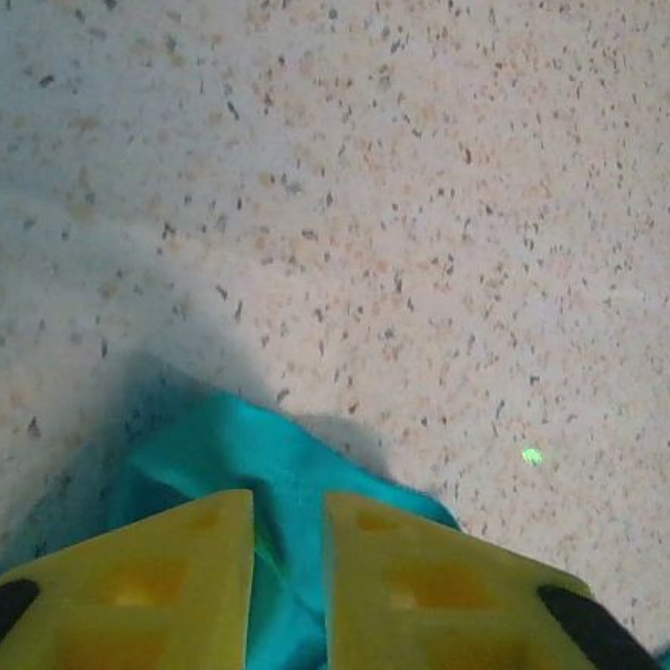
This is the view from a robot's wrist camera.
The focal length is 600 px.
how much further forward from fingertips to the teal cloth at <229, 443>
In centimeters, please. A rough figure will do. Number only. 4
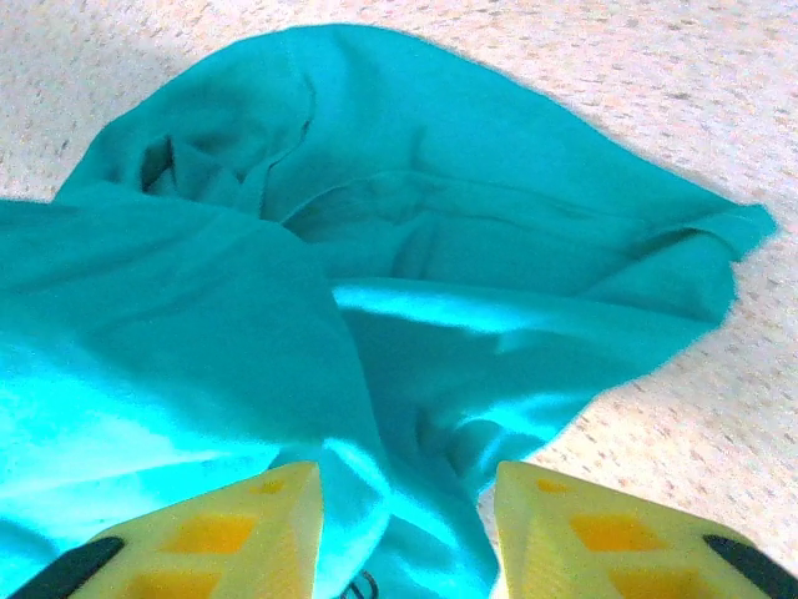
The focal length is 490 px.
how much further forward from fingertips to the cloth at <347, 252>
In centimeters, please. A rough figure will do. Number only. 13
